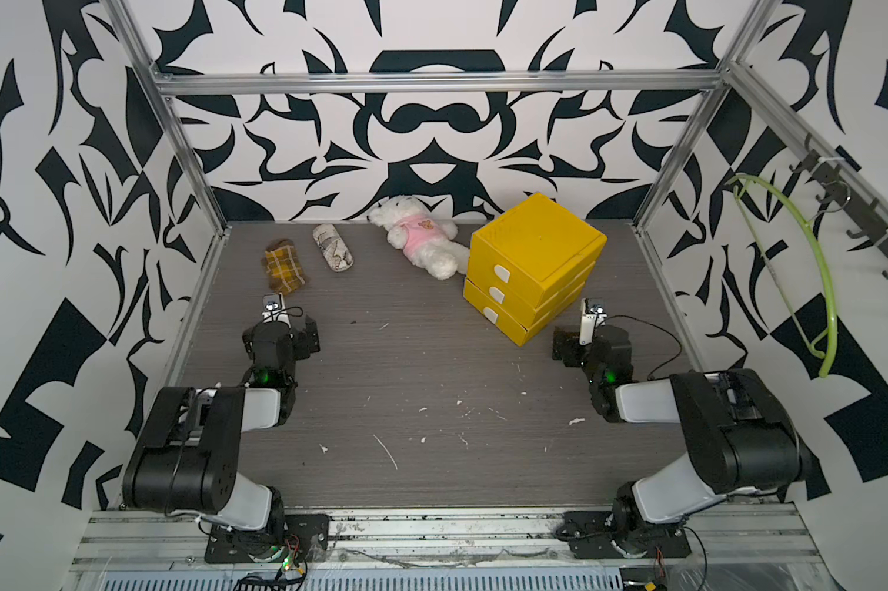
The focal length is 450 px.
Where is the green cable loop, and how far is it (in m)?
(829, 353), 0.676 m
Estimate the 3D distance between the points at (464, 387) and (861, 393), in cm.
62.4
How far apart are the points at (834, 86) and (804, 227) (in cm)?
23.0
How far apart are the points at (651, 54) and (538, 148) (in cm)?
29.6
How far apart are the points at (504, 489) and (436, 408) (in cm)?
19.3
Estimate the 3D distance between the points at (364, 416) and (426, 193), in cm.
59.9
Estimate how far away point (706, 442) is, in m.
0.481
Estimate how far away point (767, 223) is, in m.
0.843
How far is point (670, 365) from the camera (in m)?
0.728
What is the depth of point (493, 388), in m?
0.930
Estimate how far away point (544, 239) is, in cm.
89.7
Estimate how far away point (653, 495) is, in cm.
62.7
